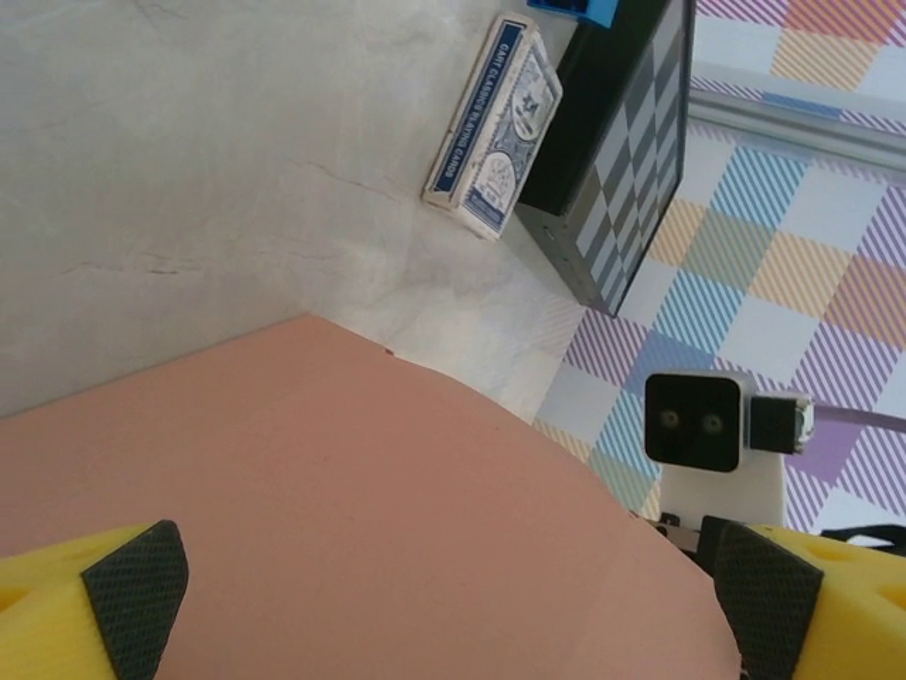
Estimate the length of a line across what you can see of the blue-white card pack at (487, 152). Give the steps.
Real size ≈ 9.0 cm
Edge pixels: (459, 219), (539, 33)
Size in the image = √((539 - 459)² + (219 - 33)²) = 202 px
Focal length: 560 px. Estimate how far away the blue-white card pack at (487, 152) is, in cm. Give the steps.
Distance = focal length · real size / size in the image = 560 · 9.0 / 202 = 25.0 cm
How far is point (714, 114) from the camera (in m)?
0.709
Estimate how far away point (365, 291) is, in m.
0.253
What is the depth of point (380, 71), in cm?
20.0
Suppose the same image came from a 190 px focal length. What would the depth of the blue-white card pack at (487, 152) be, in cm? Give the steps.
Distance = focal length · real size / size in the image = 190 · 9.0 / 202 = 8.5 cm
